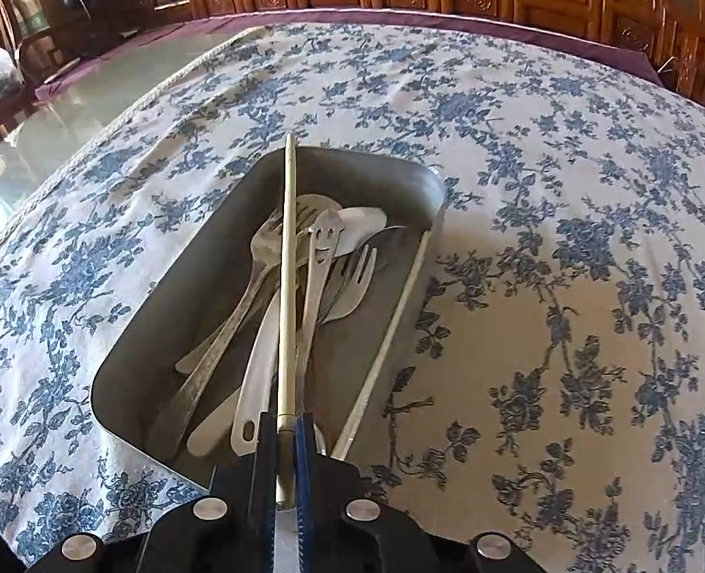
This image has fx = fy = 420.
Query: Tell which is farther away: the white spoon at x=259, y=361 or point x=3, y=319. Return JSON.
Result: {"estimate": "point x=3, y=319"}
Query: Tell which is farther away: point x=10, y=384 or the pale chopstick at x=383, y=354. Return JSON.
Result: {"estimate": "point x=10, y=384"}
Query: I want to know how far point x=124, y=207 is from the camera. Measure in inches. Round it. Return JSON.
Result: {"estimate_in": 13}
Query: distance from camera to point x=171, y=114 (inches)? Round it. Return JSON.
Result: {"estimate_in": 18}
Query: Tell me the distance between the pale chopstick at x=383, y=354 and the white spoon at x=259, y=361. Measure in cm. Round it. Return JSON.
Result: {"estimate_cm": 6}
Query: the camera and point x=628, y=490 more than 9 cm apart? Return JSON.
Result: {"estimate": true}
